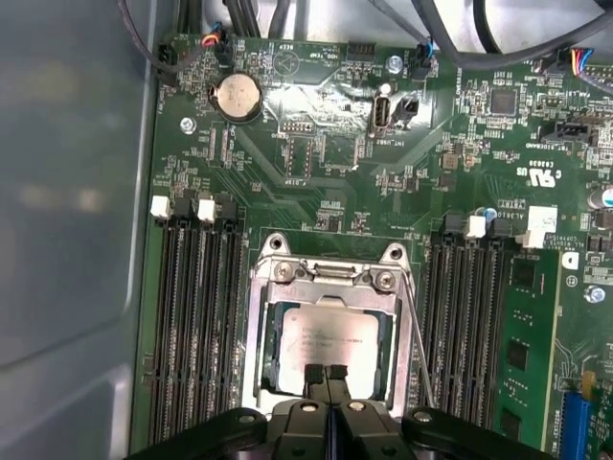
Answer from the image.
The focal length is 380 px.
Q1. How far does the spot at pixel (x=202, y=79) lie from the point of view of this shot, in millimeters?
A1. About 179 millimeters.

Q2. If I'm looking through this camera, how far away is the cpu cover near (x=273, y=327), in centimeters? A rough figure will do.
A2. About 18 centimeters.

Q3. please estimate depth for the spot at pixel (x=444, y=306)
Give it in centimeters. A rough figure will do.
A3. About 17 centimeters.

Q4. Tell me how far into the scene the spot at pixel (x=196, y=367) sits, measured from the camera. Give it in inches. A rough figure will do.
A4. About 7 inches.

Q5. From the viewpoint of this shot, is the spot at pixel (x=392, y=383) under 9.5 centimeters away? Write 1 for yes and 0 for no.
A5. 0

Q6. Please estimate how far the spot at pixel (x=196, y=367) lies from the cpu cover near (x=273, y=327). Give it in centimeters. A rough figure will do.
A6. About 4 centimeters.

